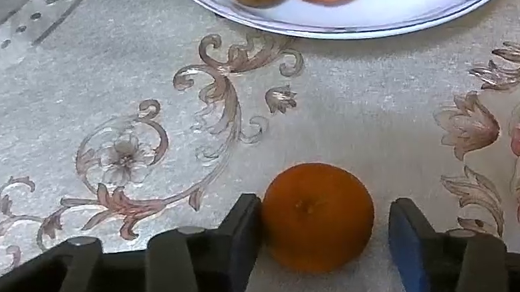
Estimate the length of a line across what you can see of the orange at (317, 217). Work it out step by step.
True span ≈ 3.3 cm
Edges: (317, 163), (317, 272)
Span in the image = 272 - 163 = 109 px
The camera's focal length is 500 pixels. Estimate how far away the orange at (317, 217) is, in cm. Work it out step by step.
Depth = focal length × true span / span in the image = 500 × 3.3 / 109 = 15.1 cm
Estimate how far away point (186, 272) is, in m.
0.086
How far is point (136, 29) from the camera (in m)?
0.215
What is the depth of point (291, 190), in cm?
14.5
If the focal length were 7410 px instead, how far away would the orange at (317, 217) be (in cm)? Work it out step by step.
Depth = focal length × true span / span in the image = 7410 × 3.3 / 109 = 224.3 cm
